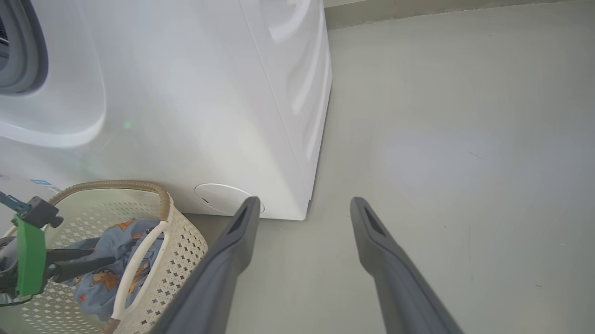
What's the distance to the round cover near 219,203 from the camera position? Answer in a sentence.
The z-distance from the camera to the round cover near 219,203 is 0.362 m.
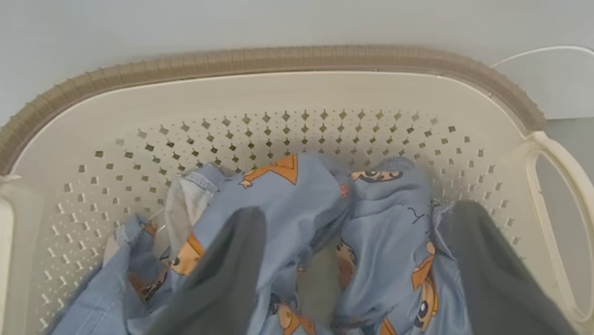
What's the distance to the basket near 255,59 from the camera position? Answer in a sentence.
The z-distance from the camera to the basket near 255,59 is 0.264 m.
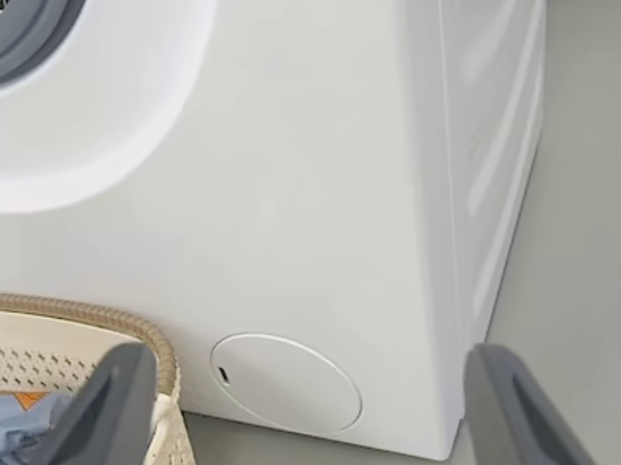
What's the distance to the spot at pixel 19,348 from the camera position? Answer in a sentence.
The z-distance from the camera to the spot at pixel 19,348 is 0.566 m.
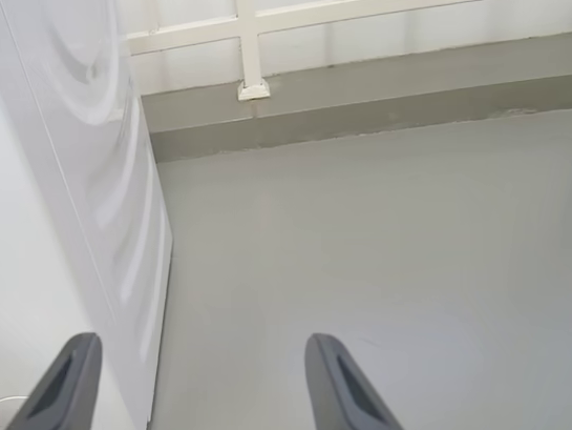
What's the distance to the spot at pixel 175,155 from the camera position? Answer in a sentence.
The z-distance from the camera to the spot at pixel 175,155 is 1.164 m.
